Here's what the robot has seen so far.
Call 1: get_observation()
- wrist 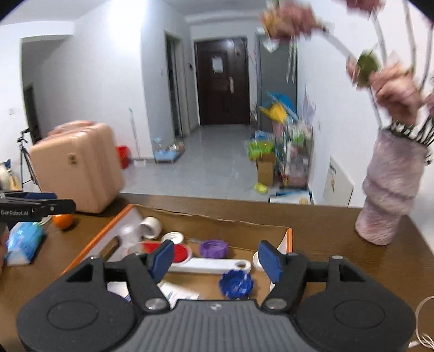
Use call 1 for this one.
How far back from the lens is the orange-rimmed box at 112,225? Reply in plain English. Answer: I'd say 35 cm.
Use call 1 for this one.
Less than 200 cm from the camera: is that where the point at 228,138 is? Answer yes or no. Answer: no
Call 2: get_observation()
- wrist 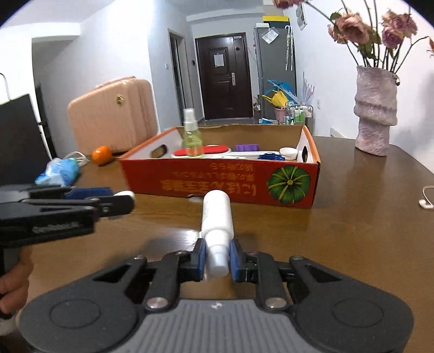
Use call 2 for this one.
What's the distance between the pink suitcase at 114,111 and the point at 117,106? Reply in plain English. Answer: Approximately 2 cm.
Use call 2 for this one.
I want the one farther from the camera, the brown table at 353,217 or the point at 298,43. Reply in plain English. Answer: The point at 298,43 is the farther one.
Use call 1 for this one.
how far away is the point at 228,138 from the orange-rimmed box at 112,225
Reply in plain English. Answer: Roughly 354 cm in a straight line.
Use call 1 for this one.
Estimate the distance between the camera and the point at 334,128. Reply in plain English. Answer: Roughly 119 cm from the viewpoint.
